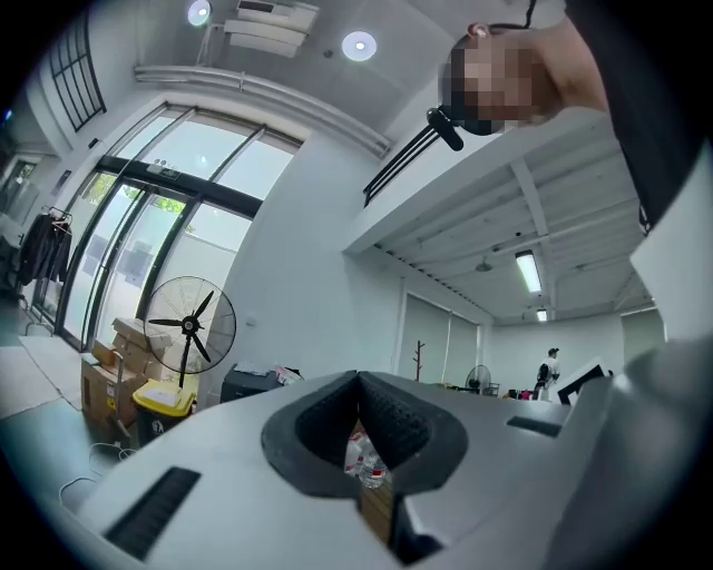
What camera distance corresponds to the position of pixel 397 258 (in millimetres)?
3289

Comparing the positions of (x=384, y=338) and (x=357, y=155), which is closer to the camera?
(x=384, y=338)

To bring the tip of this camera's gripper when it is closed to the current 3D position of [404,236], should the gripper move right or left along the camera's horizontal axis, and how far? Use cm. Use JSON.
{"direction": "right", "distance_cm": 76.5}

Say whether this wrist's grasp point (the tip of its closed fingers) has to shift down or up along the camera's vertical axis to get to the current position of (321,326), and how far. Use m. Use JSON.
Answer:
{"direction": "down", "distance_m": 0.560}

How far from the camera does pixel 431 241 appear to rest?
8.399ft

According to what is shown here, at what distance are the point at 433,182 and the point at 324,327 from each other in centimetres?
224.3

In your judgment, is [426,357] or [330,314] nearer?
[330,314]

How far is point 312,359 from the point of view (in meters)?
2.222

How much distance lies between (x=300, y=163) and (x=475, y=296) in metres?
5.345

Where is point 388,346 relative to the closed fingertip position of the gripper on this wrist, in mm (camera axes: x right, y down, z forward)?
(548, 1068, 2799)

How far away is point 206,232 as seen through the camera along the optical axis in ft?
7.006

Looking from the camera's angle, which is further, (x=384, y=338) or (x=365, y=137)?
(x=365, y=137)

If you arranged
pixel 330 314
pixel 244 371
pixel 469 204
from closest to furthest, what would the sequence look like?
1. pixel 244 371
2. pixel 469 204
3. pixel 330 314

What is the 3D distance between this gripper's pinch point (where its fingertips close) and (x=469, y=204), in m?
2.334

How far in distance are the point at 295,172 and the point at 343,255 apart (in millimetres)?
1824

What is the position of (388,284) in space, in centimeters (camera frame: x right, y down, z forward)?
(59.0, -1.0, 318.1)

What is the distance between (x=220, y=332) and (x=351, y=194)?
323.6cm

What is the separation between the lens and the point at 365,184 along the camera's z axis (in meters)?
3.454

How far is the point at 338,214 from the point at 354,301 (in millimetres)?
1595

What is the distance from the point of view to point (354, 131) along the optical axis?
3267 millimetres

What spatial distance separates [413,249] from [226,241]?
3.195 m

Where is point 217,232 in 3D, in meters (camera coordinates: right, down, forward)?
(-2.293, -0.871, 2.231)

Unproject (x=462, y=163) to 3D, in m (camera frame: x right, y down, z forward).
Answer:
(0.847, -0.983, 1.045)

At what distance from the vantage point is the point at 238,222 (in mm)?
2437

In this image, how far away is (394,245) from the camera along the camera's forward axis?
2926mm

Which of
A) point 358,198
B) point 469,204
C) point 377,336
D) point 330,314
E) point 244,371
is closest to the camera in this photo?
point 244,371

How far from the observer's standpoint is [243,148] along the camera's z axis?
259.4 cm
